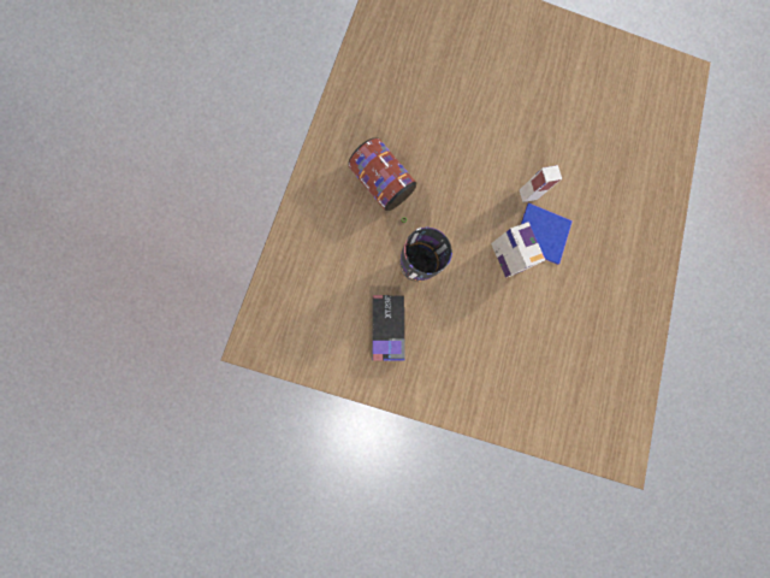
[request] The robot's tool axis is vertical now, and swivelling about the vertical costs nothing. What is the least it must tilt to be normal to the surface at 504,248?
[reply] ~90 degrees
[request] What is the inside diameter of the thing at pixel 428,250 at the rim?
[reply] ~7.2 centimetres
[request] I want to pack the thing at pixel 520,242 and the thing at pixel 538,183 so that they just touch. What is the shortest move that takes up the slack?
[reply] ~8.0 centimetres
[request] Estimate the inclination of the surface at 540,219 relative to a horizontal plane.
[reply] ~0 degrees
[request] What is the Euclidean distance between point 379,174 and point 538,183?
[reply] ~28.3 centimetres
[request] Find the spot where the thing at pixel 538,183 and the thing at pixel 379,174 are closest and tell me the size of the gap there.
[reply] ~21.1 centimetres
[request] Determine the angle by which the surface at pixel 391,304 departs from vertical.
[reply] ~90 degrees
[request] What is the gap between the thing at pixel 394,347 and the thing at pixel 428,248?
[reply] ~3.0 centimetres
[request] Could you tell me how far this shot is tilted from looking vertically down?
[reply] ~12 degrees
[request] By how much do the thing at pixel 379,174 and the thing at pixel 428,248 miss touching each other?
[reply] ~7.7 centimetres
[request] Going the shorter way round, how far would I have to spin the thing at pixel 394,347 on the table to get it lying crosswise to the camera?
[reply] ~90 degrees
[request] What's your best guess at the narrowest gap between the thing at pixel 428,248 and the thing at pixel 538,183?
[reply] ~21.6 centimetres
